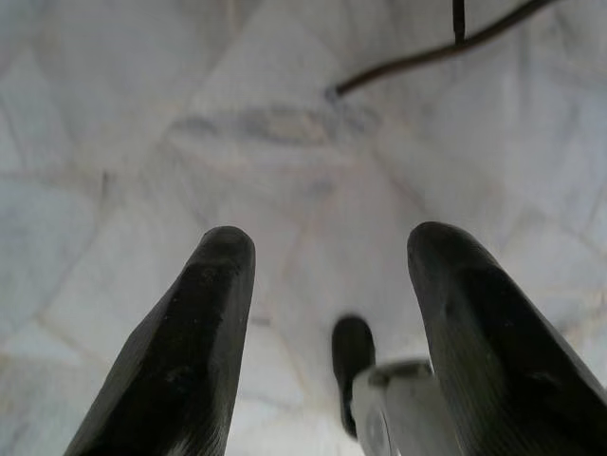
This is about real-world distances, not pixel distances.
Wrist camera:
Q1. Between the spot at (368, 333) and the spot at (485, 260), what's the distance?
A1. ~58.0 centimetres

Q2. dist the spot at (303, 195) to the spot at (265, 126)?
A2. ~14.9 centimetres

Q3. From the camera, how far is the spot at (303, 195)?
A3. ~67.9 centimetres

